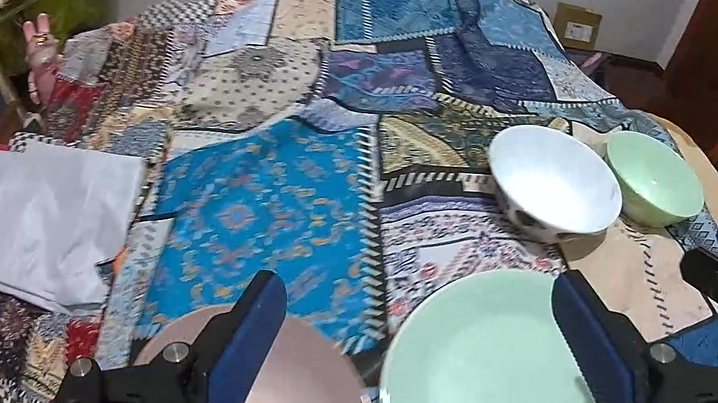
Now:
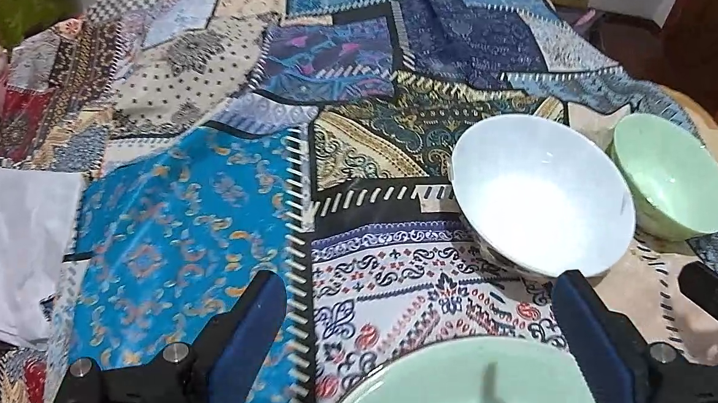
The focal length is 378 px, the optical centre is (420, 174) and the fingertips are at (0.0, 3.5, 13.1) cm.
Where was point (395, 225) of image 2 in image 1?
[446, 198]
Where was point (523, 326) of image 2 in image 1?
[540, 271]
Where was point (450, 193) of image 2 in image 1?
[485, 180]
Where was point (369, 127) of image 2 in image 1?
[423, 129]
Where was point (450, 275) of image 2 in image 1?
[488, 233]
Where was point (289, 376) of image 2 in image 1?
[364, 303]
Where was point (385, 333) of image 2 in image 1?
[442, 268]
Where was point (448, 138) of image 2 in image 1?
[483, 141]
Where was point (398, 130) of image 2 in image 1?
[445, 132]
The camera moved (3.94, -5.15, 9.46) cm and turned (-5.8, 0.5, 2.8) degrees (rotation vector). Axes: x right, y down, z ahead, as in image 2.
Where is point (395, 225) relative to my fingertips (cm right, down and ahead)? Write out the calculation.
Match in image 1: (446, 198)
Lens distortion: small
With the camera's turn undone = (446, 198) rotated by (5.8, -0.5, -2.8) degrees = (443, 158)
Disparity in y = 158 - 225 = -67 px
Pixels from centre = 158 - 174 = -16 px
Depth = (focal length * move down - pixels from centre * move ahead) / disparity = (378 * (-5.15) - (-16) * 9.46) / (-67) = (-1946.7 - (-151.36)) / (-67) = -1795.34 / (-67) = 26.8 cm
Right of the camera = (x - centre x) * depth / focal length = (395 - 420) * 26.8 / 378 = -1.8 cm
Down from the camera = (y - centre y) * depth / focal length = (225 - 174) * 26.8 / 378 = 3.6 cm
Offset = (right, down, depth) - fingertips = (-1.8, 3.6, 26.8) - (0.0, 3.5, 13.1) = (-1.8, 0.1, 13.7) cm
Between the fingers? no
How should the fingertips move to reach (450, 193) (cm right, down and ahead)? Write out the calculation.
Match in image 1: (485, 180)
Lens distortion: small
With the camera's turn undone = (485, 180) rotated by (5.8, -0.5, -2.8) degrees = (481, 139)
Disparity in y = 139 - 193 = -54 px
Pixels from centre = 139 - 174 = -35 px
Depth = (focal length * move down - pixels from centre * move ahead) / disparity = (378 * (-5.15) - (-35) * 9.46) / (-54) = (-1946.7 - (-331.1)) / (-54) = -1615.6 / (-54) = 29.9 cm
Right of the camera = (x - centre x) * depth / focal length = (450 - 420) * 29.9 / 378 = 2.4 cm
Down from the camera = (y - centre y) * depth / focal length = (193 - 174) * 29.9 / 378 = 1.5 cm
Offset = (right, down, depth) - fingertips = (2.4, 1.5, 29.9) - (0.0, 3.5, 13.1) = (2.4, -2.0, 16.8) cm
Between the fingers? no
